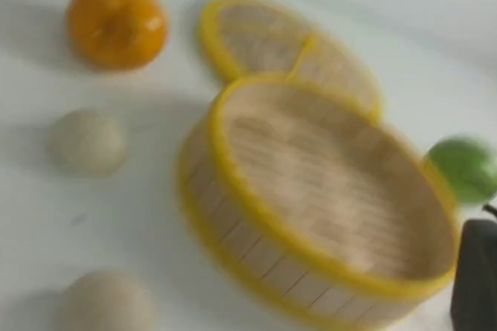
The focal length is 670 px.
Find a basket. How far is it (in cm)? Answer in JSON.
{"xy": [288, 240], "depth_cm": 40.5}
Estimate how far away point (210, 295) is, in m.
0.433
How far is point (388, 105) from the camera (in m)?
0.778
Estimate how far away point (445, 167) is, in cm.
62.8
